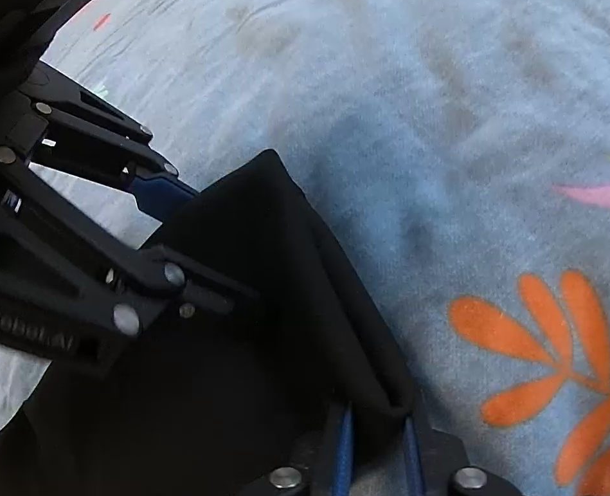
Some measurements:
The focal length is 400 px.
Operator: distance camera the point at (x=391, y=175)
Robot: The depth is 0.145 meters.
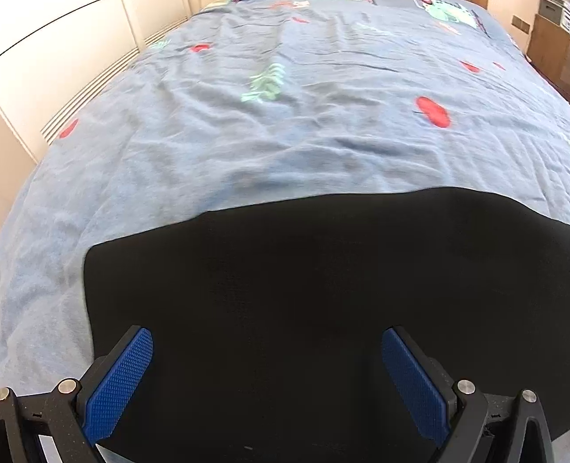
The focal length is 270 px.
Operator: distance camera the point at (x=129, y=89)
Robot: The depth is 0.374 meters.
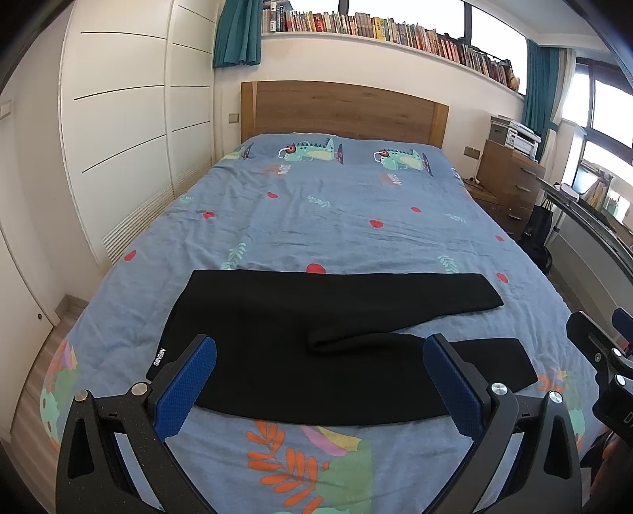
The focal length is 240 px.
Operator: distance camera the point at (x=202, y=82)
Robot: The depth is 1.238 meters.
